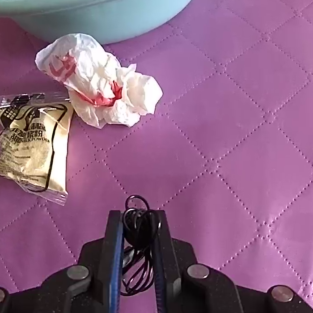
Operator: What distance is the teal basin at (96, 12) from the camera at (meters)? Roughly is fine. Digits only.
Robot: 0.18
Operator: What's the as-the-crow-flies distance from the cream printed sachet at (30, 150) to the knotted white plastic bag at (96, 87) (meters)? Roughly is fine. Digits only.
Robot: 0.07
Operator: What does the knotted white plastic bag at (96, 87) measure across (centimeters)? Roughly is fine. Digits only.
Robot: 5
